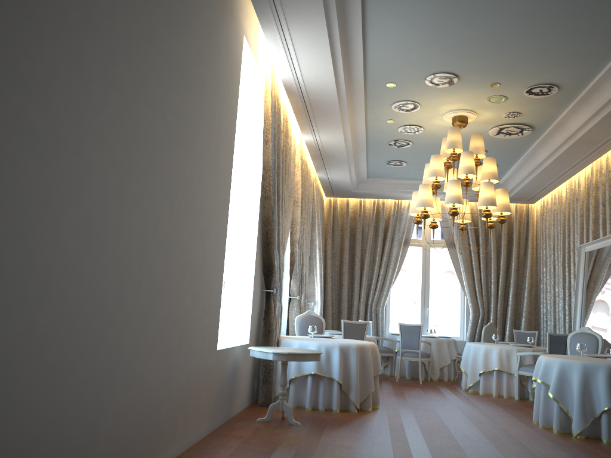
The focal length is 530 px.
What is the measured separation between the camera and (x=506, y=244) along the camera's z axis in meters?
12.5

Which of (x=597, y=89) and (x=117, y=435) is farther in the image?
(x=597, y=89)

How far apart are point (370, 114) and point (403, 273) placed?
469 inches

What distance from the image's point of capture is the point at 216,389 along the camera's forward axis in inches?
203

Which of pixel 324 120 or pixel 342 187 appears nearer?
pixel 324 120

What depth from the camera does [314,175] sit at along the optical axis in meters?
11.4

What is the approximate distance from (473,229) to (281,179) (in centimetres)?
706

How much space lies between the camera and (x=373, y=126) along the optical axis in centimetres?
884

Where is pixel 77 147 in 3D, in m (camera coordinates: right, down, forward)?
(-1.12, -0.40, 2.61)

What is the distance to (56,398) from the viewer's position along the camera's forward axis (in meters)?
2.51

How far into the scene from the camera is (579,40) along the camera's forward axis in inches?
229

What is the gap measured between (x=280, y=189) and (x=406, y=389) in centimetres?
436

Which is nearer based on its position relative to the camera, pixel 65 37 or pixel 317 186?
pixel 65 37

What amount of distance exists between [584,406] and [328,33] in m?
4.93

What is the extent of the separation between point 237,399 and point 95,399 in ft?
10.8

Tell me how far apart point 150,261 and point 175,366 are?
0.99m

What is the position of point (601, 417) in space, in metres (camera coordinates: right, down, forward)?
(3.25, 2.06, 5.80)

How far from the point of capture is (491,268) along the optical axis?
40.6 ft

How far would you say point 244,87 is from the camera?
6989 millimetres

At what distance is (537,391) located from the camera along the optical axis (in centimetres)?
662

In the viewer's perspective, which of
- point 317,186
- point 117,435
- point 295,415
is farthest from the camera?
point 317,186

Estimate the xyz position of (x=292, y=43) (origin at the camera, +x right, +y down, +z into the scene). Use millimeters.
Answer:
(-146, -2018, 5744)

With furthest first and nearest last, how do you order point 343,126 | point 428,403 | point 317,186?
point 317,186, point 343,126, point 428,403
